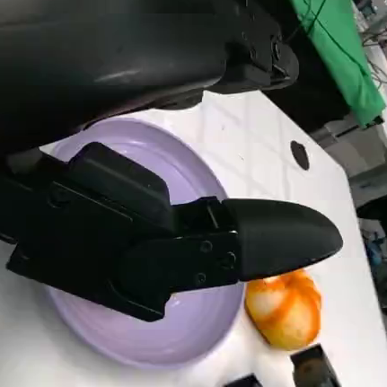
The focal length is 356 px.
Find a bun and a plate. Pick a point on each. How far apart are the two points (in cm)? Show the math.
Bun: pixel (283, 306), depth: about 34.0 cm
Plate: pixel (156, 332), depth: about 26.4 cm
Offset in the image plane: about 10.6 cm
Depth offset = 34.0 - 26.4 = 7.6 cm
Distance = sqrt(offset in the image plane^2 + depth offset^2) = sqrt(10.6^2 + 7.6^2) = 13.0 cm
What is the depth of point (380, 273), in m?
1.659
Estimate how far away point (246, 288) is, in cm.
35.1
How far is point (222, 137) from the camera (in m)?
0.461
